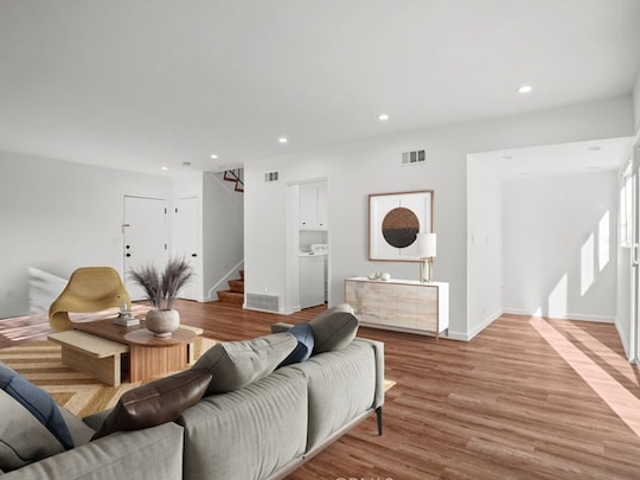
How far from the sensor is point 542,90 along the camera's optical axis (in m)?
3.68

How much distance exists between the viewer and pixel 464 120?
4629 millimetres

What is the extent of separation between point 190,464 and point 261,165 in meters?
6.00

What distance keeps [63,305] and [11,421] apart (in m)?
4.64

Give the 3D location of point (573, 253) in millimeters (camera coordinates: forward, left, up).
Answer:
(5799, -3862, -200)

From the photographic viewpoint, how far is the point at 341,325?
7.30 ft

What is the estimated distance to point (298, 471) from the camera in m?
2.10

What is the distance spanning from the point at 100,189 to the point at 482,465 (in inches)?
307

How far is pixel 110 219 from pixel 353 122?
17.7 ft

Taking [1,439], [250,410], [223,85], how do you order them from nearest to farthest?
[1,439] → [250,410] → [223,85]

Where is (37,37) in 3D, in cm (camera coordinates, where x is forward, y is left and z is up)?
(293, 198, 143)

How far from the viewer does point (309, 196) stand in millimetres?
7693

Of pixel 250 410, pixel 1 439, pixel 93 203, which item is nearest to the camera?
pixel 1 439

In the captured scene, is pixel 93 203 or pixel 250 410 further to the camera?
pixel 93 203

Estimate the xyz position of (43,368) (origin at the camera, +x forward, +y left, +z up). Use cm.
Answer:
(389, 260, -121)

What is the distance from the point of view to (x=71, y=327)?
502 centimetres

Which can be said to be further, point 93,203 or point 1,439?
point 93,203

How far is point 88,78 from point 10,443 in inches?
134

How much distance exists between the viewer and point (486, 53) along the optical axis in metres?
3.00

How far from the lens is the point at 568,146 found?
13.7 ft

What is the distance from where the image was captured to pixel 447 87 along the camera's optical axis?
3.66m

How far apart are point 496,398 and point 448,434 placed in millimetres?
758

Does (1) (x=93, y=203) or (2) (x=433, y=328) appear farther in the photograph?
(1) (x=93, y=203)
